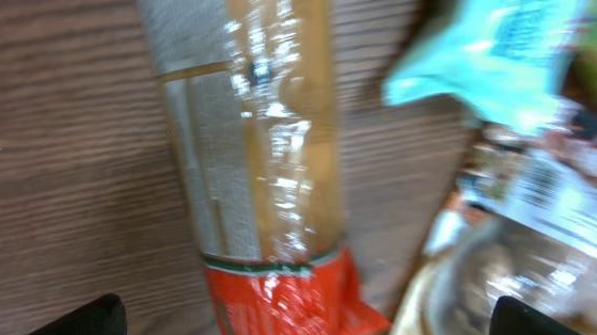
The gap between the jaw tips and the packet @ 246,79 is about 3.3 in.
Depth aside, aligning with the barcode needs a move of 4.8 in right and 0.1 in up.
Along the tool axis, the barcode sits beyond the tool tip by 3.5 in.
